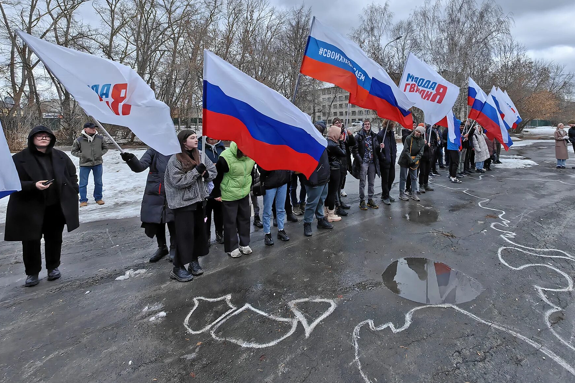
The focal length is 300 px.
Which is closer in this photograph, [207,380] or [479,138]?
[207,380]

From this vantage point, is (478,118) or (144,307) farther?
(478,118)

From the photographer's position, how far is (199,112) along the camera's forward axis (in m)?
28.8

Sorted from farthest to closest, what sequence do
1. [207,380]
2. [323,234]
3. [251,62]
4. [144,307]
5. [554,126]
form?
1. [554,126]
2. [251,62]
3. [323,234]
4. [144,307]
5. [207,380]

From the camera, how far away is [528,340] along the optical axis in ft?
8.23

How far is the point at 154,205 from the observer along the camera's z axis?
161 inches

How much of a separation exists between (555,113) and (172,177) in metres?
51.9

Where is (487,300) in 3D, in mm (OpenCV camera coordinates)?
(2089, 1140, 3092)

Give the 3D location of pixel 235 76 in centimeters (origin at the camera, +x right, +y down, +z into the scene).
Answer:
(-58, -131, 338)

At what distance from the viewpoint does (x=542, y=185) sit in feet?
29.2

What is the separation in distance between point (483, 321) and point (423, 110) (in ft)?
16.7

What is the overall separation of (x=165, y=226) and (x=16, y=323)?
1884 millimetres

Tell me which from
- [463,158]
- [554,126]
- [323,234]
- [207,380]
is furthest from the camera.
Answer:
[554,126]

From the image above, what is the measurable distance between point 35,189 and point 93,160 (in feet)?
14.5

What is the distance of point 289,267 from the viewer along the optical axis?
3.99 metres

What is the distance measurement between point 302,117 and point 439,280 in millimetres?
2606

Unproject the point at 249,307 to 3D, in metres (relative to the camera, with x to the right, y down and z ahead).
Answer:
(-0.39, 1.19, 3.15)

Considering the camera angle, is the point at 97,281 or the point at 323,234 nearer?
the point at 97,281

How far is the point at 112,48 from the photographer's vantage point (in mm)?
20929

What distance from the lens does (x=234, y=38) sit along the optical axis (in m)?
25.9

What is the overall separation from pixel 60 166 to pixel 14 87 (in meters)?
21.4

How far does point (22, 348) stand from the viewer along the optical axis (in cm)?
267

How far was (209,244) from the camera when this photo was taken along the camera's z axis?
13.9 feet
